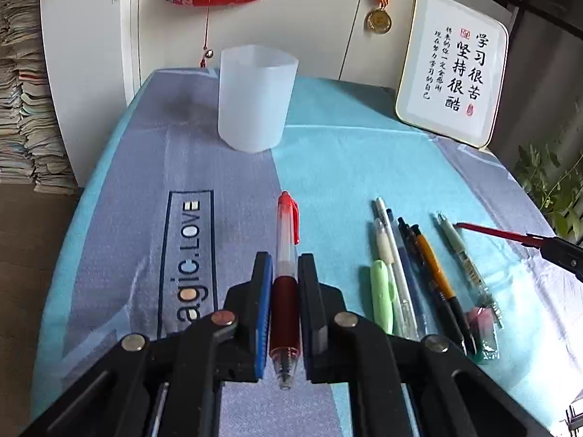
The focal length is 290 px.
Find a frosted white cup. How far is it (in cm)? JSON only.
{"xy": [256, 75], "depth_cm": 24.2}
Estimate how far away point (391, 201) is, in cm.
28.4
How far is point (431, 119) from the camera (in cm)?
41.8
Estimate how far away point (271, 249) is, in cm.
21.6
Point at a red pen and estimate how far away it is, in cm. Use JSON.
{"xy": [286, 312], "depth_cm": 9.4}
